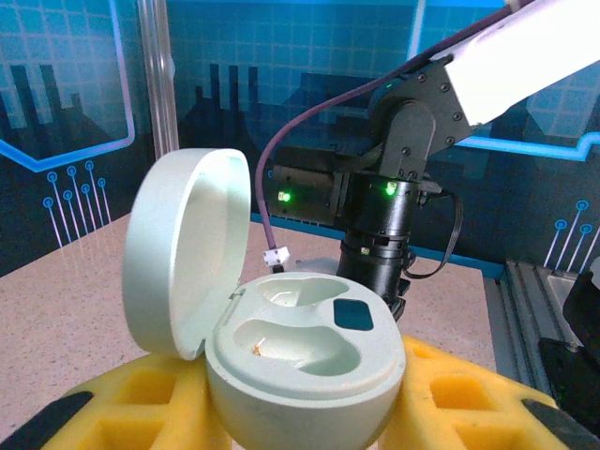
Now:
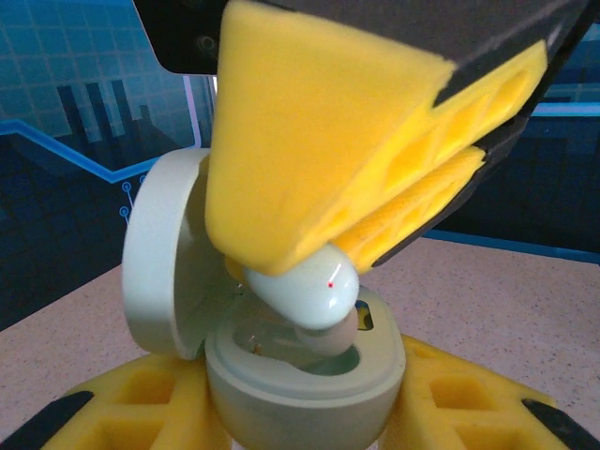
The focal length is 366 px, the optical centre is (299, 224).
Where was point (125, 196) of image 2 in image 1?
[50, 186]
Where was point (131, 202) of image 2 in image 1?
[57, 193]
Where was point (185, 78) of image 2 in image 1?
[121, 69]
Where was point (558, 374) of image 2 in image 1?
hidden
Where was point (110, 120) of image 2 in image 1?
[36, 106]
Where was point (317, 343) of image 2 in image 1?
moved
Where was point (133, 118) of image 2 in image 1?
[63, 106]
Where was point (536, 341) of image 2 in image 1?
[429, 333]
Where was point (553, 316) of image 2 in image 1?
[444, 312]
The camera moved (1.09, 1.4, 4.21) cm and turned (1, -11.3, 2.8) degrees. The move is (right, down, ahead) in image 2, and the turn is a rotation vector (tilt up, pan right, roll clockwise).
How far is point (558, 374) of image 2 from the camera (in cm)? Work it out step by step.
In image 1: hidden, so can't triangulate
Estimated depth ≈ 35.4 cm
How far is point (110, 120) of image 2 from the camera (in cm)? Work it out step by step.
In image 1: (36, 106)
Lens distortion: small
Without the rotation = (36, 106) rotated by (-1, 11.3, -2.8) degrees = (129, 135)
Parallax in x = 129 - 110 = 19 px
Pixels from centre = 129 - 299 = -170 px
Depth = (focal length * move right - pixels from centre * move ahead) / parallax = (366 * 1.09 - (-170) * 4.21) / 19 = (398.94 - (-715.7)) / 19 = 1114.64 / 19 = 58.7 cm
